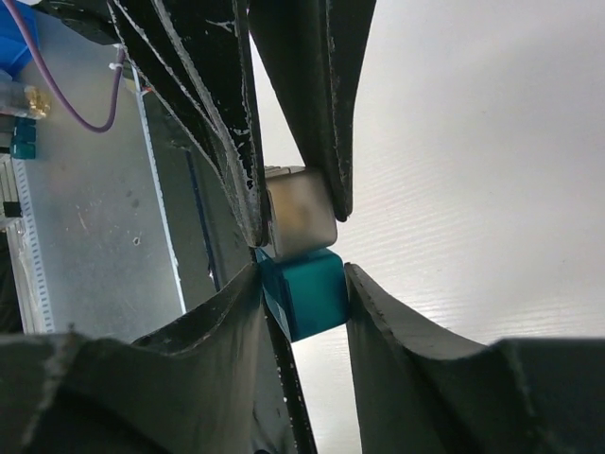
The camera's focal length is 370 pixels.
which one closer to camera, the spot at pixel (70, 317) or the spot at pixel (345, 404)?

The spot at pixel (345, 404), I think.

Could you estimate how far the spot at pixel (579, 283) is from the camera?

10.0 inches from the camera.

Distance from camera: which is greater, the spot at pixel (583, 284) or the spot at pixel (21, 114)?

Looks like the spot at pixel (21, 114).

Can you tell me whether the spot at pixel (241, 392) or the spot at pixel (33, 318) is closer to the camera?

Closer: the spot at pixel (241, 392)

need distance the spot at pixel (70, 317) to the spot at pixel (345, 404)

19.4 inches or so.

